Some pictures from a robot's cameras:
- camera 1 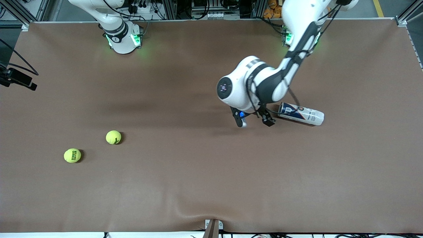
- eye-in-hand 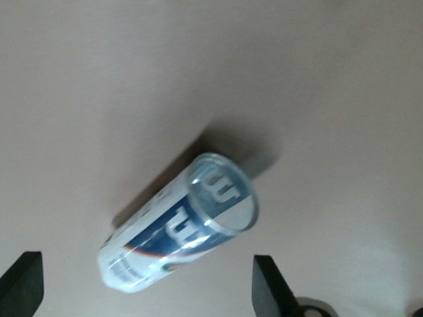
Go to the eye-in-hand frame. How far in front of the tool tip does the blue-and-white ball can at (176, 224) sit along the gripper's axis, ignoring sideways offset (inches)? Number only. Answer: 5.1
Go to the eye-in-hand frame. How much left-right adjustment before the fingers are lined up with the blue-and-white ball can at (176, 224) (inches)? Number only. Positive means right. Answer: 0.6
